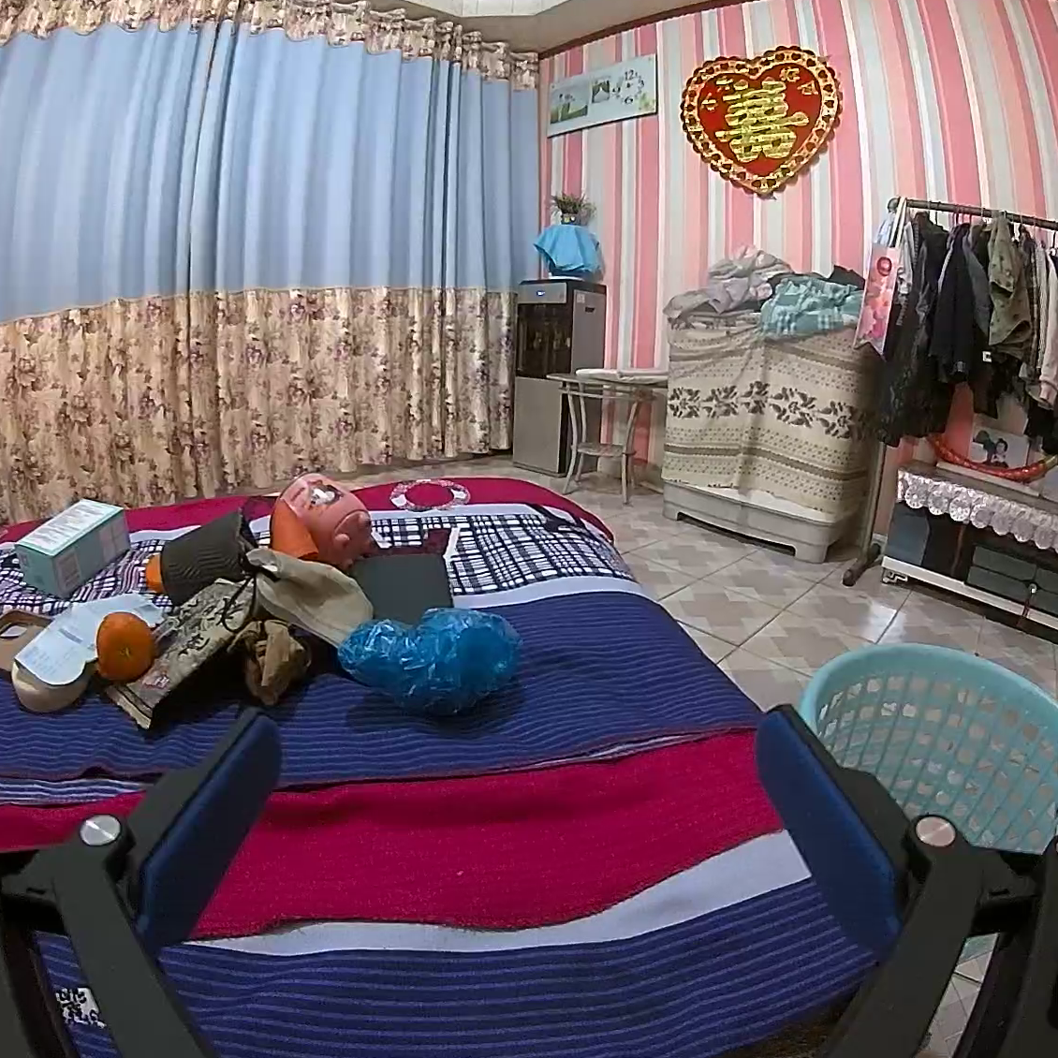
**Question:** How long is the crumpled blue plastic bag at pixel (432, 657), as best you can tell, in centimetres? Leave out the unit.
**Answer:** 10.2

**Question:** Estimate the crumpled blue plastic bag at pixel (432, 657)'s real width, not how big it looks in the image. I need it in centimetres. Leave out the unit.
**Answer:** 5.9

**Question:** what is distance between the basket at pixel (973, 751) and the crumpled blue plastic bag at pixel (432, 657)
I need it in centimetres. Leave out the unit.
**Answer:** 43.5

